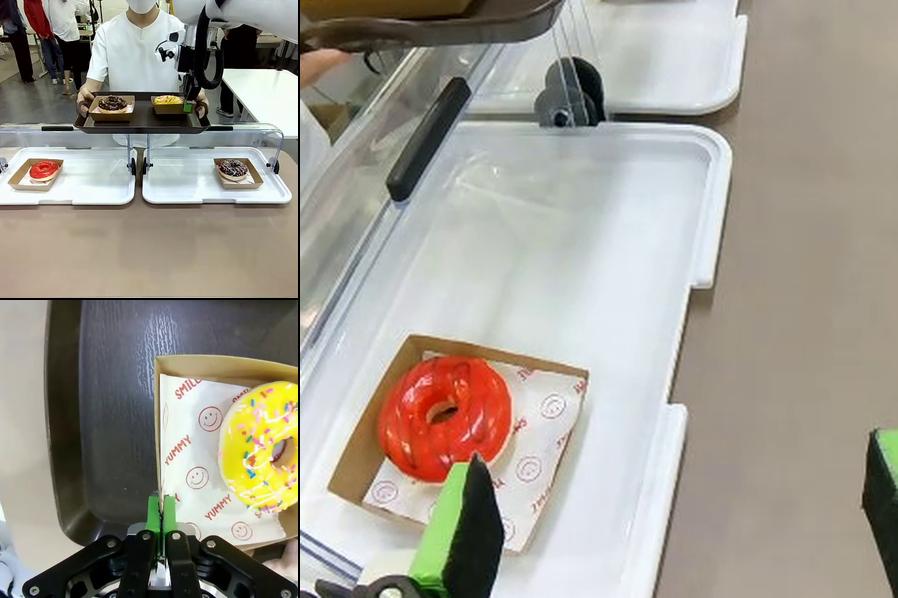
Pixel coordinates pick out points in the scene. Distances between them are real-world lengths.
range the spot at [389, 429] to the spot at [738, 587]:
24.1 cm.
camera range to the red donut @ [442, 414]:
44.1 cm.
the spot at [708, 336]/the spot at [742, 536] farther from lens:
The spot at [708, 336].
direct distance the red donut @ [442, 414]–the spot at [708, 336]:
19.4 cm.
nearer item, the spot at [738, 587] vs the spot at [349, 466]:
The spot at [738, 587].
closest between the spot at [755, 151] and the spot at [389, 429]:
The spot at [389, 429].
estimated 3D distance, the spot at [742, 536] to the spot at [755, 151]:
35.1 cm.
